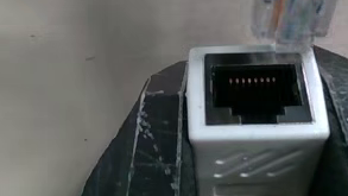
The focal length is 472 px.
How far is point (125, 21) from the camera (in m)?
0.12
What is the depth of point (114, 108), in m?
0.10
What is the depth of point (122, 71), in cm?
10.7
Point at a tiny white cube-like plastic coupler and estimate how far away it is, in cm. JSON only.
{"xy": [255, 138], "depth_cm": 6.9}
